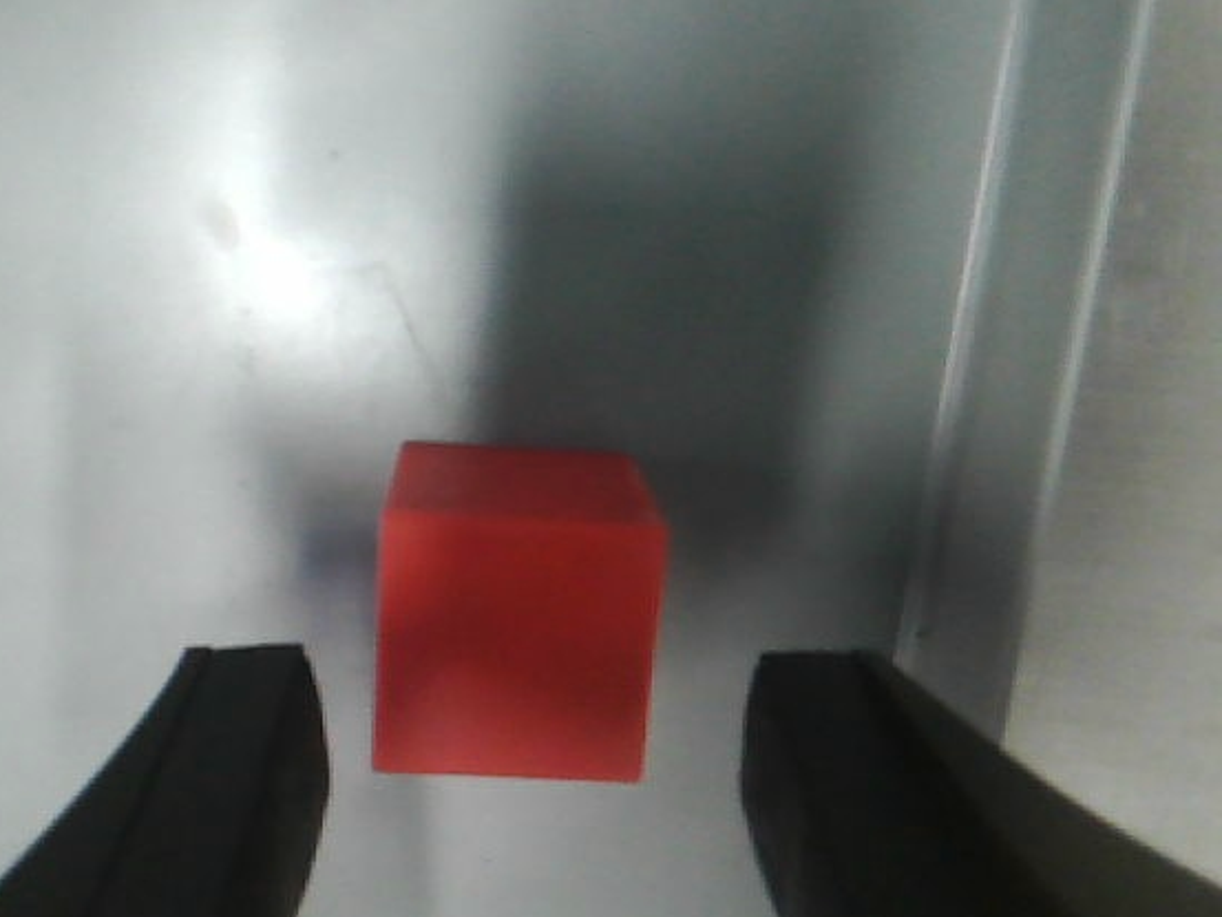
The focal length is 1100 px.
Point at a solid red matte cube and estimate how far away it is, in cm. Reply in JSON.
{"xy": [522, 566], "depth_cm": 13.2}
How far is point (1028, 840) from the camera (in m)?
0.079
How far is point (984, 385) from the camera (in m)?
0.163
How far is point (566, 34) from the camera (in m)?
0.151
